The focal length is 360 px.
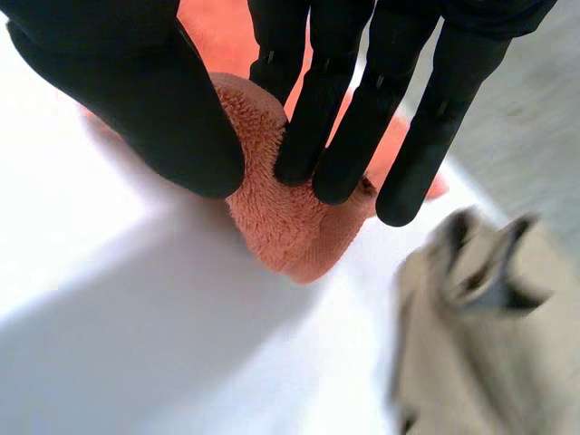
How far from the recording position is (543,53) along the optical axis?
457mm

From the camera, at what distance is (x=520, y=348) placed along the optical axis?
0.556 feet

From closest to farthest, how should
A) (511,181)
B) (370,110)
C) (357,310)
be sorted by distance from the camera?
1. (370,110)
2. (357,310)
3. (511,181)

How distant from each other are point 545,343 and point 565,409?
0.031m

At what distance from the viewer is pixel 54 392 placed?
121mm

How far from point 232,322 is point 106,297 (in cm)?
5.8

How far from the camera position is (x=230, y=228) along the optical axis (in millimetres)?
206

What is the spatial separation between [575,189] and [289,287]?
49.1 centimetres

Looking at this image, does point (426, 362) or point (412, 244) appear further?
point (412, 244)

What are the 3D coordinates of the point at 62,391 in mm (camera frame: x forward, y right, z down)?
(122, -77, 61)

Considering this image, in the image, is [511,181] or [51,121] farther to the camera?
[511,181]

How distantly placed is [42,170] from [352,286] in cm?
18.8

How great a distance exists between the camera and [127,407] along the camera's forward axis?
5.13 inches

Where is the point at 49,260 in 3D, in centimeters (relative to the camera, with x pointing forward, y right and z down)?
(14.3, -9.6, 1.9)

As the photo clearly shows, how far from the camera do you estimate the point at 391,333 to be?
0.773 feet

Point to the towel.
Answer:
[285, 221]

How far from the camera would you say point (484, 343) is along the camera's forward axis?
7.19 inches

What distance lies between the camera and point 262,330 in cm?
18.2
